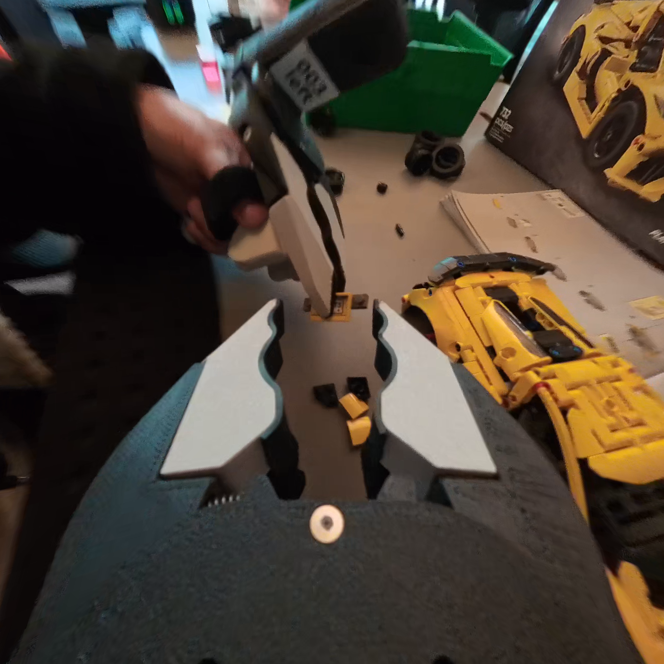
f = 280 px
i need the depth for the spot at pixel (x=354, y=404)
Approximately 20 cm
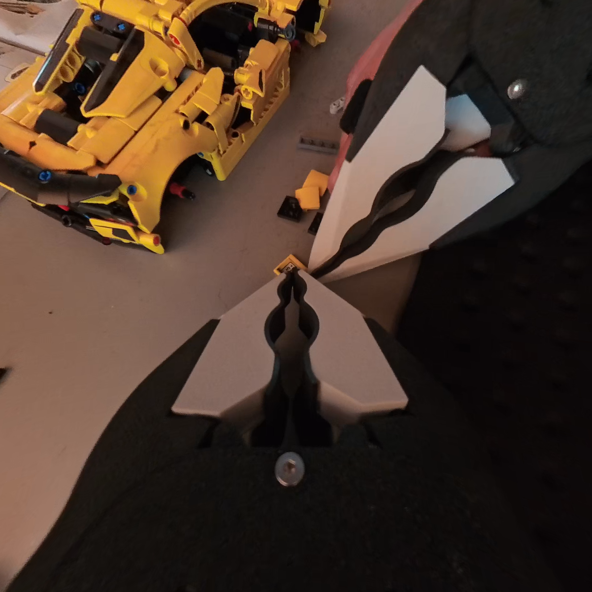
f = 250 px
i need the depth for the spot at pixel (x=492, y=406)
Approximately 12 cm
